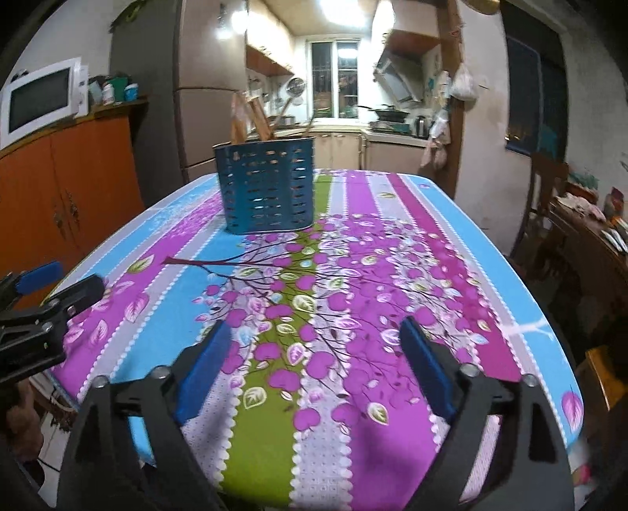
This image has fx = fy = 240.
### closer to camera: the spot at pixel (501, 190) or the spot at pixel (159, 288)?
the spot at pixel (159, 288)

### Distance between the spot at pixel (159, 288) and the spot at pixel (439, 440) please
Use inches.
13.1 in

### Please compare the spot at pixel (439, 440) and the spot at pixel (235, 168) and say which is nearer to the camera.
the spot at pixel (439, 440)

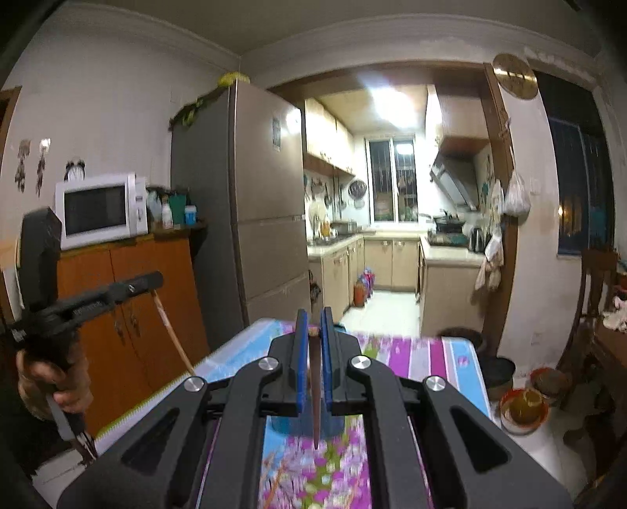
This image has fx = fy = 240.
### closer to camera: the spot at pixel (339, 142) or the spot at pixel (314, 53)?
the spot at pixel (314, 53)

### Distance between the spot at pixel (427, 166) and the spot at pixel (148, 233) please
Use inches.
139.3 in

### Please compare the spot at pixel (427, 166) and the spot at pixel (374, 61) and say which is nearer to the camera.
the spot at pixel (374, 61)

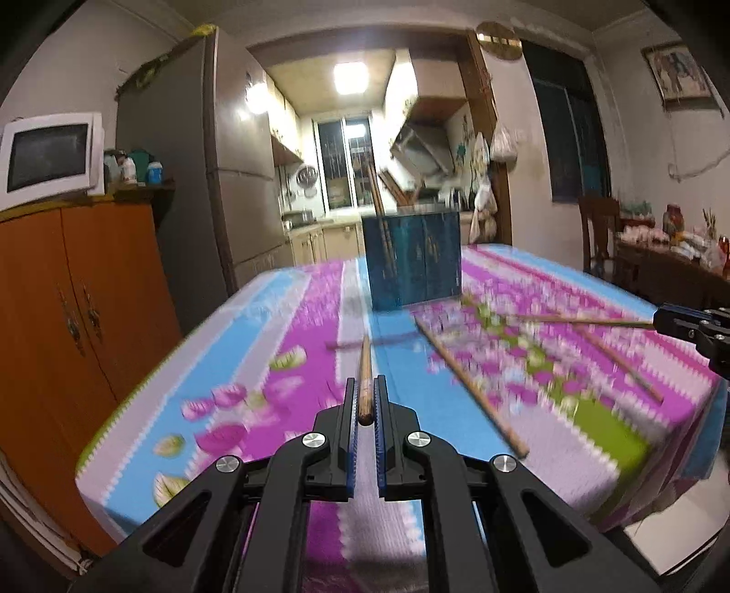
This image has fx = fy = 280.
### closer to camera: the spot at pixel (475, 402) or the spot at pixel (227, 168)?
the spot at pixel (475, 402)

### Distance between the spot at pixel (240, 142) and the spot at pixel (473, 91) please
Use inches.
59.8 in

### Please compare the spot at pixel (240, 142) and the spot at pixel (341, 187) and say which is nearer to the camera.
the spot at pixel (240, 142)

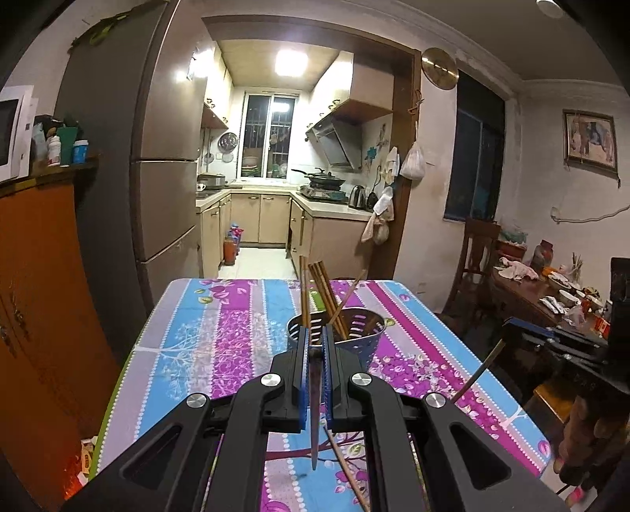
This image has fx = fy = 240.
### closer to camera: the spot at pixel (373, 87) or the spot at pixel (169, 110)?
the spot at pixel (169, 110)

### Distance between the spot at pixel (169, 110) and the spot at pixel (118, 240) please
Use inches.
20.7 in

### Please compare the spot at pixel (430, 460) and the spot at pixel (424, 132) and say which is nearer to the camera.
the spot at pixel (430, 460)

